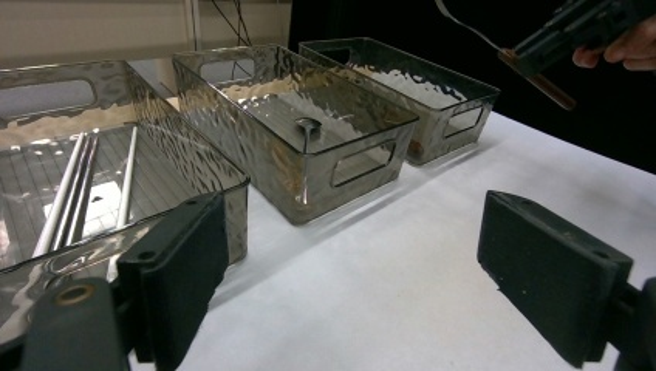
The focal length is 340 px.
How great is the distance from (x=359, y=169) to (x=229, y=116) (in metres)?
0.152

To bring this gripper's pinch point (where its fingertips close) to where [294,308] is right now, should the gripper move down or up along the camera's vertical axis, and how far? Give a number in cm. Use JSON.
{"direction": "down", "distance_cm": 7.9}

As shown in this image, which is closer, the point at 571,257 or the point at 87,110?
the point at 571,257

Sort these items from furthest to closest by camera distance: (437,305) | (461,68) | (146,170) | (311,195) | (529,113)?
(461,68)
(529,113)
(146,170)
(311,195)
(437,305)

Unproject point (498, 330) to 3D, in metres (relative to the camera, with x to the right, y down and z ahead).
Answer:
(0.125, 0.105, 0.243)

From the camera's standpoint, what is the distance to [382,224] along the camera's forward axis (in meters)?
0.317

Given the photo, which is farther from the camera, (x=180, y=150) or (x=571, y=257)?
(x=180, y=150)

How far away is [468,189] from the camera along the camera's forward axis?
38.6 centimetres

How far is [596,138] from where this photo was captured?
2.356 ft

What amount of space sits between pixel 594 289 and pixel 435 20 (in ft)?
3.143

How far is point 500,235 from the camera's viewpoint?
0.287 feet

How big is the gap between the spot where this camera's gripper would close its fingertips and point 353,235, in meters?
0.191

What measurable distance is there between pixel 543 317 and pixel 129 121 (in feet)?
1.435

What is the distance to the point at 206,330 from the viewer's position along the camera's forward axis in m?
0.214

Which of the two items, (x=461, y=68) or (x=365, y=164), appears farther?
(x=461, y=68)

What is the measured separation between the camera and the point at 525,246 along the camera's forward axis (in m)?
0.079

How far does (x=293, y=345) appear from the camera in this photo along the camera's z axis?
214 millimetres

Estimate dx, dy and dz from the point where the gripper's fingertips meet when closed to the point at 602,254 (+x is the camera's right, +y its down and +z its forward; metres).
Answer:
(0.043, 0.006, -0.050)

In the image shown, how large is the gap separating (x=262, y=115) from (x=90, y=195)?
234 millimetres

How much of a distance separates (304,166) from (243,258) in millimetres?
87

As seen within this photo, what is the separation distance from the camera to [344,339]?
222 millimetres

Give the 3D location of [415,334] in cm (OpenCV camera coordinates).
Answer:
(6.1, 10.3, 23.1)

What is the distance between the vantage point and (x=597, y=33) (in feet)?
0.929

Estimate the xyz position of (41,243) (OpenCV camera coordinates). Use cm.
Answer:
(-21.1, 4.3, 24.5)

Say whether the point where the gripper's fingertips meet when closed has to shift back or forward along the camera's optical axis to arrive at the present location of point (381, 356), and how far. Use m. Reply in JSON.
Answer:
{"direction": "forward", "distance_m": 0.103}

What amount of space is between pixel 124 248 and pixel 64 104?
0.277m

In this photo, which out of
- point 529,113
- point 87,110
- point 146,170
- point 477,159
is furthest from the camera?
point 529,113
